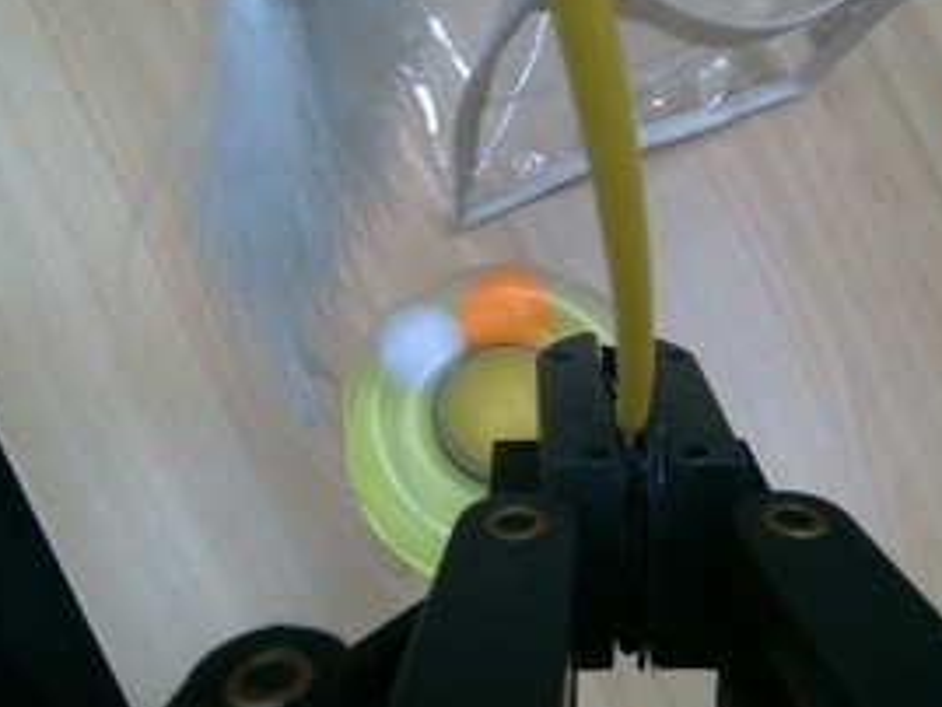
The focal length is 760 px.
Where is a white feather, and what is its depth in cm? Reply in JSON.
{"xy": [299, 92], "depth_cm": 33.9}
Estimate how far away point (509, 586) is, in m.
0.064
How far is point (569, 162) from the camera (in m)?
0.364
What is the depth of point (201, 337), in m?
0.325
